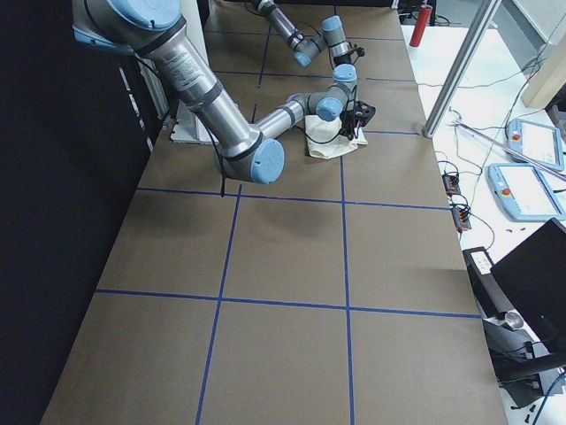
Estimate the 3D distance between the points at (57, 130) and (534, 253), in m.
1.30
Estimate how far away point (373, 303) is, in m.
1.01
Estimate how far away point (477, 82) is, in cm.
185.1
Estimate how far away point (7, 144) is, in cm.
71.9
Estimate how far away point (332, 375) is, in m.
0.90
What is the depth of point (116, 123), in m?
1.17
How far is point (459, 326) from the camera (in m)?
0.97
